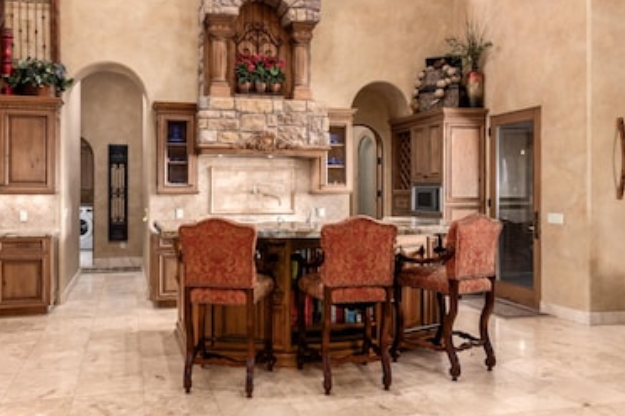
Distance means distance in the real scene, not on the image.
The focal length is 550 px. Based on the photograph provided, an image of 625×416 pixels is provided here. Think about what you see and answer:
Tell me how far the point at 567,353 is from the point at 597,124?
240 centimetres

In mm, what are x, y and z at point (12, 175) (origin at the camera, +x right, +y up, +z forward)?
(-3375, 368, 5836)

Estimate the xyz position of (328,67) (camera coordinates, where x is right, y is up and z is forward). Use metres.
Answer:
(0.20, 1.95, 7.51)

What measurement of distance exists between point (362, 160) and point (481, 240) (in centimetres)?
774

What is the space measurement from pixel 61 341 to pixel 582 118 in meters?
5.63

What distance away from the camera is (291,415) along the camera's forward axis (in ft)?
11.2

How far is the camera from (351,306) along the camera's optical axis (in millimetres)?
4295

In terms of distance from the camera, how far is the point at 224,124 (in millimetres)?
6474

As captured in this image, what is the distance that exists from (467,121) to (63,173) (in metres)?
5.26

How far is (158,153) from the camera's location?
661cm

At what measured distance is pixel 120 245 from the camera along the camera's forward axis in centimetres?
993

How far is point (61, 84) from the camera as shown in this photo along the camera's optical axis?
19.9 feet

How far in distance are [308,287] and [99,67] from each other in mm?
4544

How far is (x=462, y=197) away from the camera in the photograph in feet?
24.3

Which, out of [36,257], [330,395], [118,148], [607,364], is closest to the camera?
[330,395]

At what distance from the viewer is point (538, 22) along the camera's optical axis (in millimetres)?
6419

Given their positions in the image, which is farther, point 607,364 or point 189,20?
point 189,20

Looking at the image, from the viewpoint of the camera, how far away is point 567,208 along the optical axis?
243 inches

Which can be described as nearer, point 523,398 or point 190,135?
point 523,398

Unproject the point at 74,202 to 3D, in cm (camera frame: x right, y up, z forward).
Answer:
(-362, 9, 800)

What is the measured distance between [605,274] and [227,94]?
456 cm

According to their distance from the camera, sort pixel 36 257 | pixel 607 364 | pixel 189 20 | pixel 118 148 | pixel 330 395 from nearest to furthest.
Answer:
pixel 330 395 < pixel 607 364 < pixel 36 257 < pixel 189 20 < pixel 118 148

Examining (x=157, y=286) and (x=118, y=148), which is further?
(x=118, y=148)
